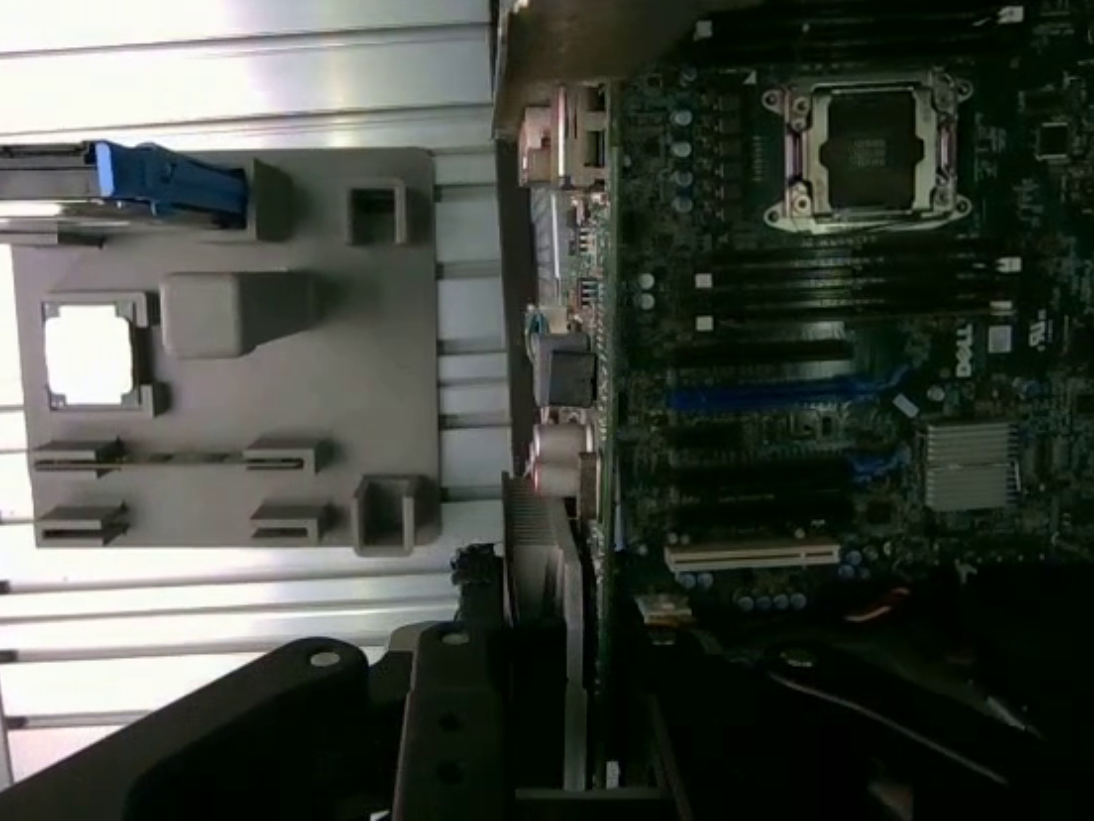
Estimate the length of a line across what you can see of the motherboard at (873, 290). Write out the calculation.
Real size ≈ 29.3 cm
Endpoints: (827, 1), (919, 573)
Size in pixels = √((919 - 827)² + (573 - 1)²) = 579 px
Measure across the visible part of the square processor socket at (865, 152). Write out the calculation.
Real size ≈ 8.4 cm
Endpoints: (786, 154), (957, 151)
Size in pixels = √((957 - 786)² + (154 - 151)²) = 171 px
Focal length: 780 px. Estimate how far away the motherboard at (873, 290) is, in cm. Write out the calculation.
Distance = focal length · real size / size in pixels = 780 · 29.3 / 579 = 39.5 cm
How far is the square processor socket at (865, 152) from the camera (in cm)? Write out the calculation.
Distance = focal length · real size / size in pixels = 780 · 8.4 / 171 = 38.3 cm
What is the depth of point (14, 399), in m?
0.418
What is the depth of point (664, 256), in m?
0.386
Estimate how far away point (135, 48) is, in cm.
39.6
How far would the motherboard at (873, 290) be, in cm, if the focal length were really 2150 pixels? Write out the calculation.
Distance = focal length · real size / size in pixels = 2150 · 29.3 / 579 = 108.8 cm
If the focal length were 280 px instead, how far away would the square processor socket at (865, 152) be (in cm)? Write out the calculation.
Distance = focal length · real size / size in pixels = 280 · 8.4 / 171 = 13.8 cm
